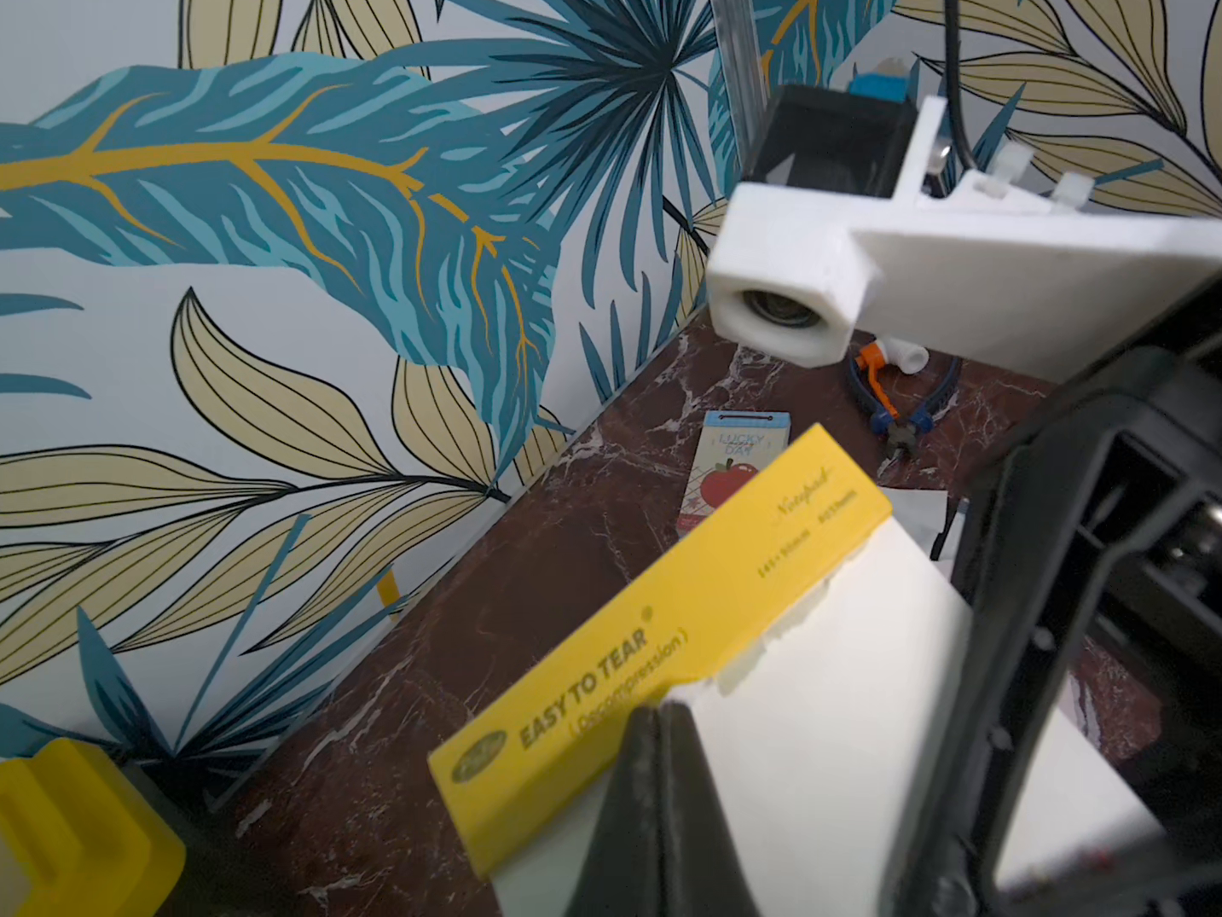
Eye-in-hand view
the yellow back cover span:
9.0 cm
measured depth of the yellow back cover:
10.0 cm
